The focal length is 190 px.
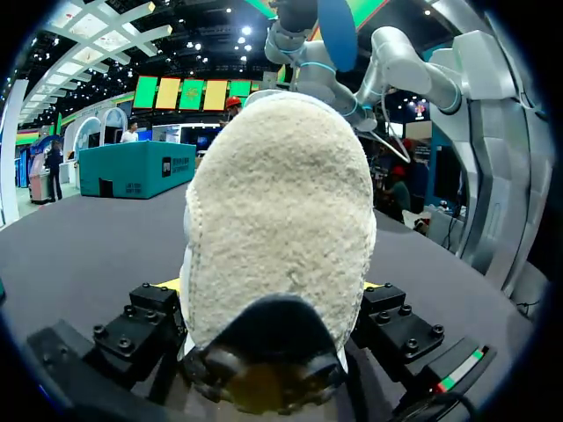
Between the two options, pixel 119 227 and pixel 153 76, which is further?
pixel 153 76

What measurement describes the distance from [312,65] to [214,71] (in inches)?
229.93

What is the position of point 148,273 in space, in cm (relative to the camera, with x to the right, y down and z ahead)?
(-11.9, 5.9, 13.7)

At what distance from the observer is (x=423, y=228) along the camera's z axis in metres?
1.515

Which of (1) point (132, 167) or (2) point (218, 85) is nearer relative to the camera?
(1) point (132, 167)

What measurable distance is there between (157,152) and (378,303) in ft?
1.655

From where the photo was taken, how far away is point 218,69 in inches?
168.80

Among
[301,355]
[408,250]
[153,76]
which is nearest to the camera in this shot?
[301,355]

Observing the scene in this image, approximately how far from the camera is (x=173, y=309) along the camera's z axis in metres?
0.063

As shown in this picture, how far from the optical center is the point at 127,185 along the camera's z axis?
34.8 cm

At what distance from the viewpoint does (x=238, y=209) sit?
0.168 ft

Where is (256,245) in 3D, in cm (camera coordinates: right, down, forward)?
(-0.5, 1.0, 5.0)

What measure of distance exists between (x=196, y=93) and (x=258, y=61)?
2.142 m

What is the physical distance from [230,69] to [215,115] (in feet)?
5.351

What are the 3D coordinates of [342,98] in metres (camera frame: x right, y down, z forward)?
(0.188, -0.314, 0.428)

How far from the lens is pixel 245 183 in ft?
0.171

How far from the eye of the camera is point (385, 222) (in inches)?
14.95

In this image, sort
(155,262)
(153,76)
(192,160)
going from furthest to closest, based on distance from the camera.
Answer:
(153,76) > (192,160) > (155,262)

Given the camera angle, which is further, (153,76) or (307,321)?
(153,76)

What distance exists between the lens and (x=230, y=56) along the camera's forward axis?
417.9cm

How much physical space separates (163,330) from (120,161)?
1.543 feet

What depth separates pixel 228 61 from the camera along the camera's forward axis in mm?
4236

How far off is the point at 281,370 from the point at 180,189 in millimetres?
557
